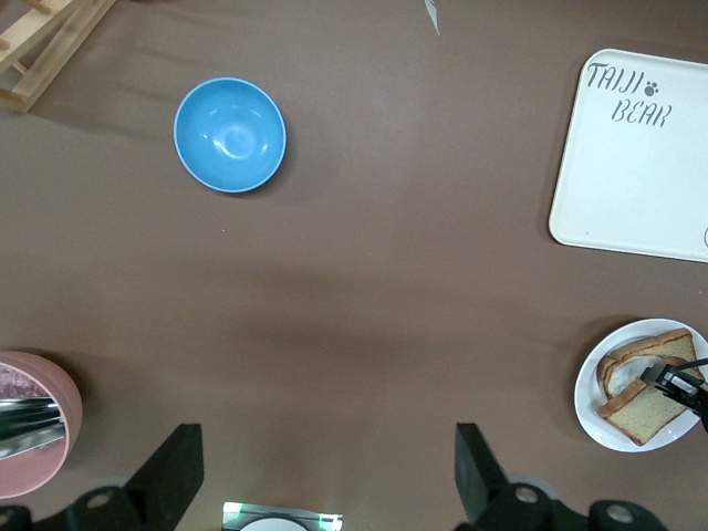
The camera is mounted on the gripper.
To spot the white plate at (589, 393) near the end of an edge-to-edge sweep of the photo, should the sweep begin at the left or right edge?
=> Left
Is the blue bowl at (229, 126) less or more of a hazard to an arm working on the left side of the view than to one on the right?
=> More
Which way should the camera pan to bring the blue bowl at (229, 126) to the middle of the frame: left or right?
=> Left
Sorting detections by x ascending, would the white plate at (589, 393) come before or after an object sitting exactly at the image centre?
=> After
